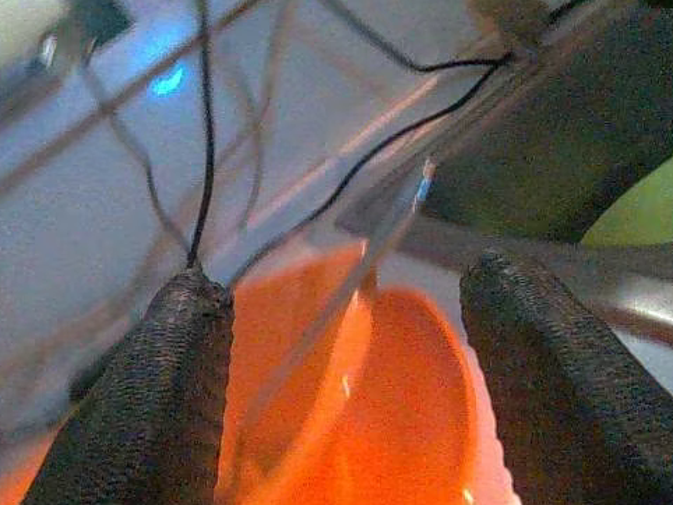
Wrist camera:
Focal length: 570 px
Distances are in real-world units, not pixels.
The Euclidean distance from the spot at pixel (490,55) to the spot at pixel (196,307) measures twenty-two inches.
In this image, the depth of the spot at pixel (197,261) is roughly twenty inches.
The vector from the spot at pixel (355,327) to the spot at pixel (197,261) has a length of fifteen inches.
